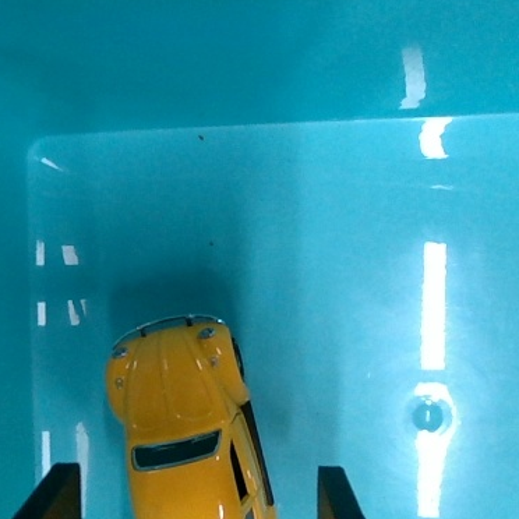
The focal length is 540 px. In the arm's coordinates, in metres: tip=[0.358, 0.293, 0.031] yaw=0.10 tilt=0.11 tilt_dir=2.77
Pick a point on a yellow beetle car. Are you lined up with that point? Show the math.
Yellow beetle car: pixel (202, 500)
Where the gripper would land: (199, 488)
Error right in the image ≈ 0.002 m
Error up in the image ≈ -0.002 m
Image right, in the arm's axes = (cos(yaw), sin(yaw)) = (cos(0.10), sin(0.10)) = (0.995, 0.100)
Image up, in the arm's axes = (-sin(yaw), cos(yaw)) = (-0.100, 0.995)
Move = error right × image right + error up × image up = 0.002 × (0.995, 0.100) + (-0.002) × (-0.100, 0.995) = (0.002, -0.002) m
Goal = tip + move = (0.358, 0.293) + (0.002, -0.002) = (0.360, 0.291) m
Length of the move = √(0.002² + (-0.002)²) = 0.003 m
Lined up (within 0.02 m)? 0.003 < 0.02, so yes
